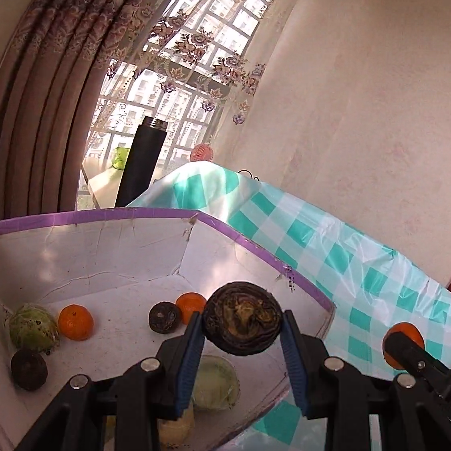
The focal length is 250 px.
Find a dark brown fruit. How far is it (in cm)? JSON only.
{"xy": [240, 316], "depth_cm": 11.0}
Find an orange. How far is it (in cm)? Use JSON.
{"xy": [76, 319], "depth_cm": 20.7}
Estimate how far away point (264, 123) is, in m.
1.020
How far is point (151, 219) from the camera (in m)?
0.310
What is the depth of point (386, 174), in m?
0.884
